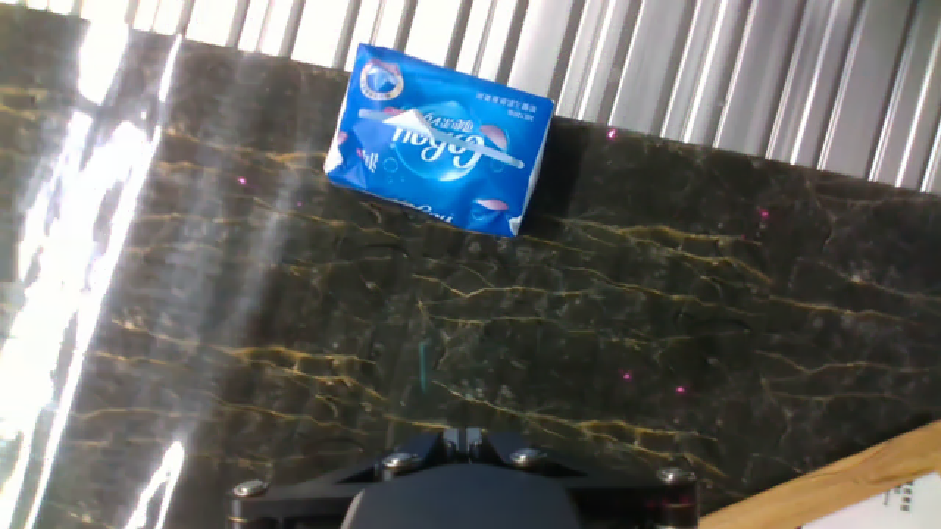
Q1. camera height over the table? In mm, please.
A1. 490 mm

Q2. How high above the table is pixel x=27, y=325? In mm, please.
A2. 0 mm

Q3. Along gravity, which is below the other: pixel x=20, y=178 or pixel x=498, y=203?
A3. pixel x=20, y=178

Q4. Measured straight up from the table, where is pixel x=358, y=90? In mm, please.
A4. 49 mm

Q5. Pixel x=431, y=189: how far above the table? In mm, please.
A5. 46 mm

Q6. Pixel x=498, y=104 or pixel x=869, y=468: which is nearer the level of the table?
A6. pixel x=869, y=468

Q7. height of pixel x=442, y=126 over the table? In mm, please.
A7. 53 mm

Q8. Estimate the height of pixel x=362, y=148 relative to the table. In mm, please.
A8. 48 mm

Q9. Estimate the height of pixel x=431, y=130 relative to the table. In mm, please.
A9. 57 mm

